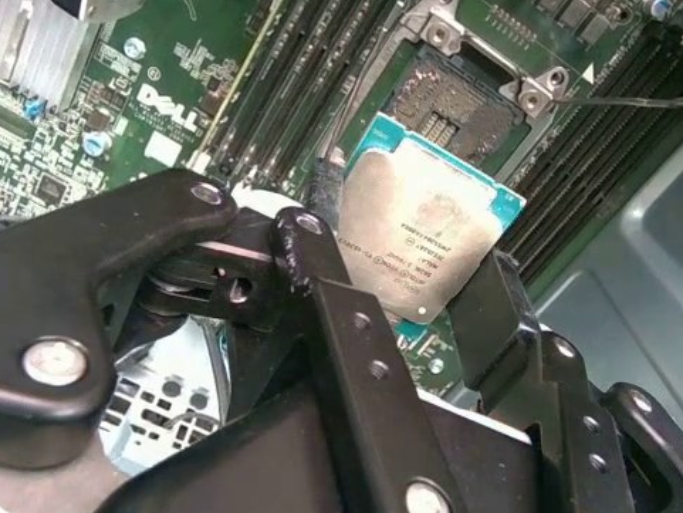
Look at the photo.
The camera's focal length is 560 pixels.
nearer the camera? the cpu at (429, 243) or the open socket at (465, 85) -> The cpu.
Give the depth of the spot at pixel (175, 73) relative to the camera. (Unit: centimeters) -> Roughly 24 cm.
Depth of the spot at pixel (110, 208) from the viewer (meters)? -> Roughly 0.09 m.
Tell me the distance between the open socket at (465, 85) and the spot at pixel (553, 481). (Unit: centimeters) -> Roughly 18 cm.
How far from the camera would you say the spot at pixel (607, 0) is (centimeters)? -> Roughly 21 cm.
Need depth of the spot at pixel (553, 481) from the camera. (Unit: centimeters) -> Roughly 8 cm.
